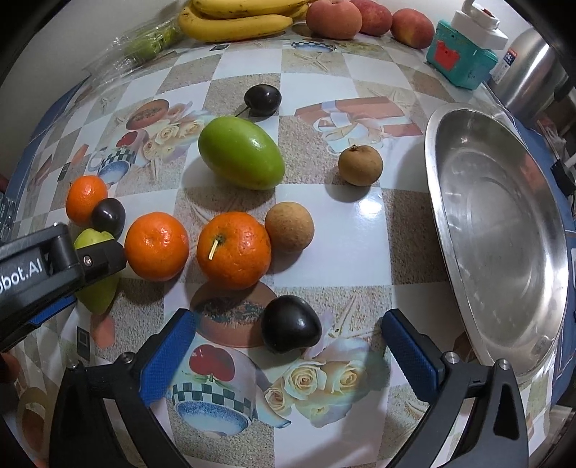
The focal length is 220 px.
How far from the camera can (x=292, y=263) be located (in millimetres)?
119

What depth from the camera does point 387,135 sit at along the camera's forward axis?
0.140m

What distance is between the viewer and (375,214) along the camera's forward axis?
12.6 centimetres

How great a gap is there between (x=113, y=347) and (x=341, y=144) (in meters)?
0.212

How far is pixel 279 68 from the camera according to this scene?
0.524 feet

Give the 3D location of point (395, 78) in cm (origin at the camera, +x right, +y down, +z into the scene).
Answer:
(11.4, -17.8, 16.0)

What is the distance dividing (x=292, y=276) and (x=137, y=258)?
8.1 cm

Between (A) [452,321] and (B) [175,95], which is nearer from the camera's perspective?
(A) [452,321]

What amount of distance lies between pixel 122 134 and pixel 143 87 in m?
0.079

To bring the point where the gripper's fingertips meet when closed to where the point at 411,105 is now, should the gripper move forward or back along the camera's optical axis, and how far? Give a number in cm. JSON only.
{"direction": "forward", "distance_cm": 2.0}

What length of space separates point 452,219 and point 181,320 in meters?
0.178

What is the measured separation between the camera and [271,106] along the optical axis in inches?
5.33

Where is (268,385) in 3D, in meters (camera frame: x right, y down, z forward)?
(-0.010, 0.074, 0.102)

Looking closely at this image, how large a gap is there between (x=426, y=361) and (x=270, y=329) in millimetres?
67

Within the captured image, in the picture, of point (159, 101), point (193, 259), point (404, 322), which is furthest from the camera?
point (159, 101)

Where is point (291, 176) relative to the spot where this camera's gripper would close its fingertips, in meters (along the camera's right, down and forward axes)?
(0.002, -0.081, 0.003)

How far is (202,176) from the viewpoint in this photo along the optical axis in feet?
0.440

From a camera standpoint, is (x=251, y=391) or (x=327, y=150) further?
(x=327, y=150)

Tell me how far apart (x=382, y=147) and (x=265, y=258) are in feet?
0.383

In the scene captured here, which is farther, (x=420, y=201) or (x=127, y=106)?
(x=127, y=106)

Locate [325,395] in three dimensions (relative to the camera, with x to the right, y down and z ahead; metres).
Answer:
(0.021, 0.080, 0.100)

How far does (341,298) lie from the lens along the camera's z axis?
0.374ft

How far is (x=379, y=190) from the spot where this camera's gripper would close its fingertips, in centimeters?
9.4

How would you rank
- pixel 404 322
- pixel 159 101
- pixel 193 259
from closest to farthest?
pixel 404 322 < pixel 193 259 < pixel 159 101

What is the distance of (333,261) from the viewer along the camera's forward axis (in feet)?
0.391

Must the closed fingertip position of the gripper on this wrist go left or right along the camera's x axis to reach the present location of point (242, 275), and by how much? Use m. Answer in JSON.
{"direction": "left", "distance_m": 0.020}

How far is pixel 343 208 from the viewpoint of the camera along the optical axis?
4.99 inches
